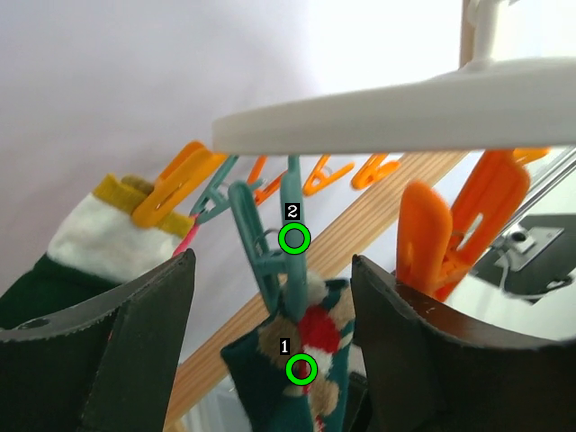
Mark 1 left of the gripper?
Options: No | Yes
No

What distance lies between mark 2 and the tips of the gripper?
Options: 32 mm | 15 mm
15 mm

